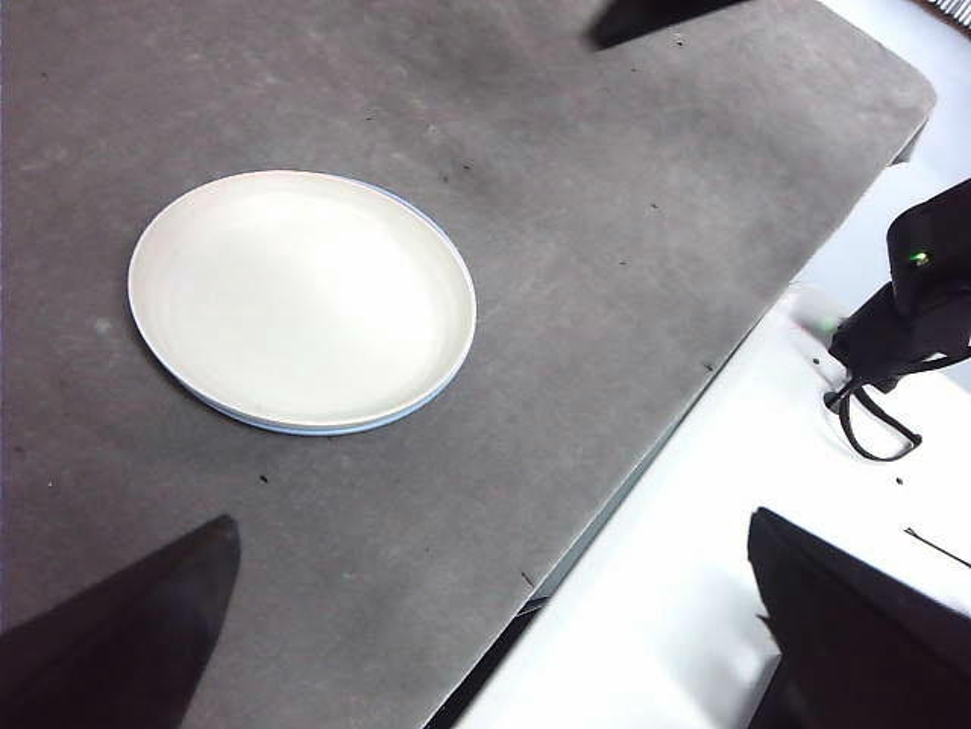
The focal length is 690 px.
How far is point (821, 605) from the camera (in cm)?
9.7
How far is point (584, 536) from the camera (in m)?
0.417
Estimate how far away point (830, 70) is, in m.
0.791
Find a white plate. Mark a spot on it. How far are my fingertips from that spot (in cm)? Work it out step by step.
Where the fingertips would meet: at (502, 530), depth ≈ 12.3 cm
White plate: at (298, 296), depth ≈ 44.8 cm
Forward = object depth - fingertip depth = 44.8 - 12.3 = 32.5 cm
Right of the fingertips ≈ -13.0 cm
Down from the fingertips ≈ -7.4 cm
Total distance = sqrt(forward^2 + right^2 + down^2) = sqrt(32.5^2 + (-13.0)^2 + (-7.4)^2) = 35.8 cm
